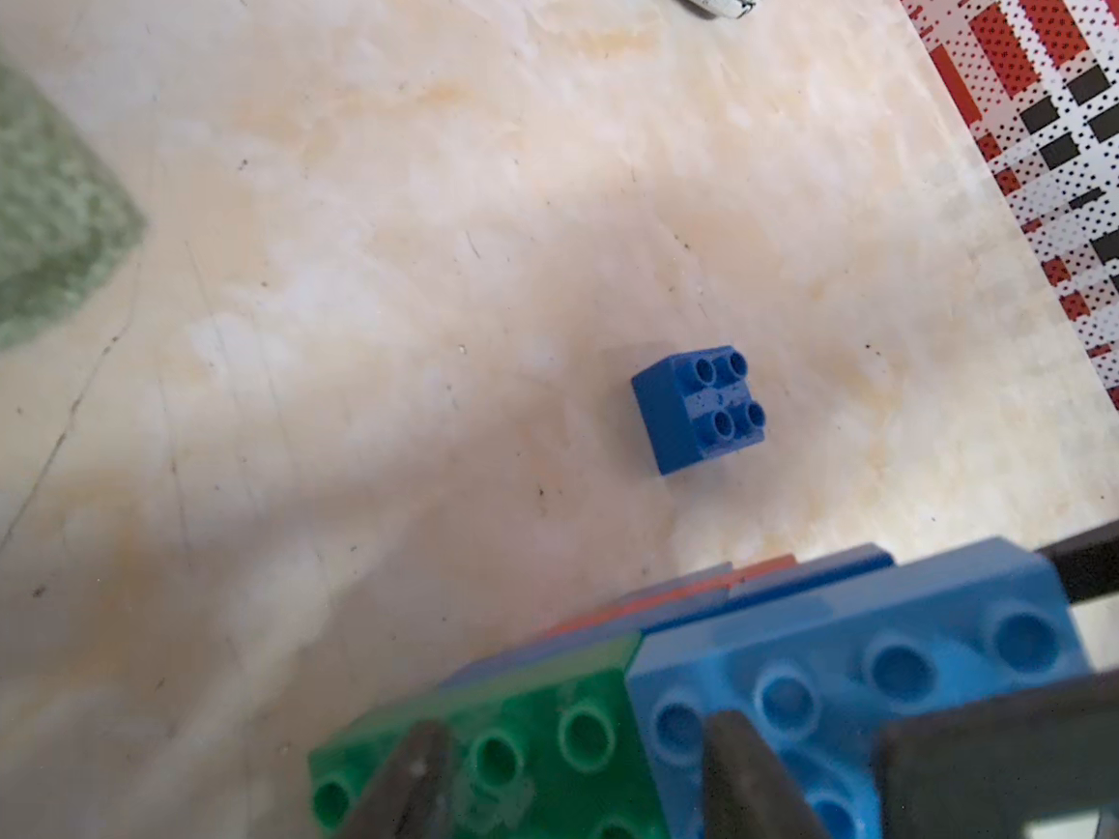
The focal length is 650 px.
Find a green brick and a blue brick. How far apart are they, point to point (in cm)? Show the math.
Green brick: at (559, 824), depth ≈ 10.5 cm
Blue brick: at (945, 630), depth ≈ 9.0 cm
Difference in the image plane ≈ 6.4 cm
Depth difference = 10.5 - 9.0 = 1.5 cm
Distance = √(difference in the image plane² + depth difference²) = √(6.4² + 1.5²) = 6.6 cm
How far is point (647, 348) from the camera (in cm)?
21.9
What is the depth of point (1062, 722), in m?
0.072
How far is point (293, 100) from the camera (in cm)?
17.3
